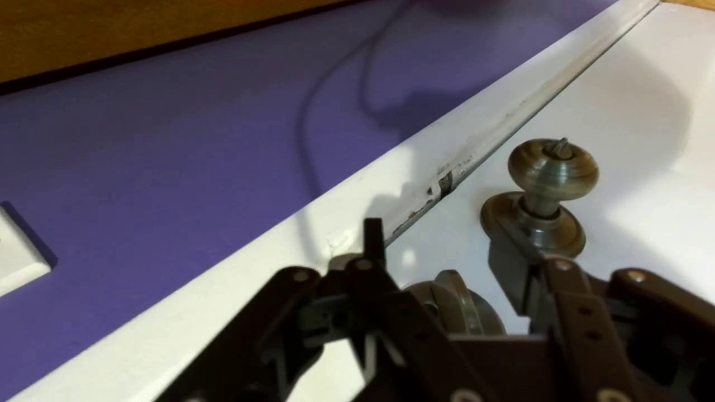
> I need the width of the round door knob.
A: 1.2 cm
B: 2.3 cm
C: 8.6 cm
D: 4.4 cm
D
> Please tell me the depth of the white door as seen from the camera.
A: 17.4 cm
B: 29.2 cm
B
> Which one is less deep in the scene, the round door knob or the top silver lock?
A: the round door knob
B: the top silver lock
B
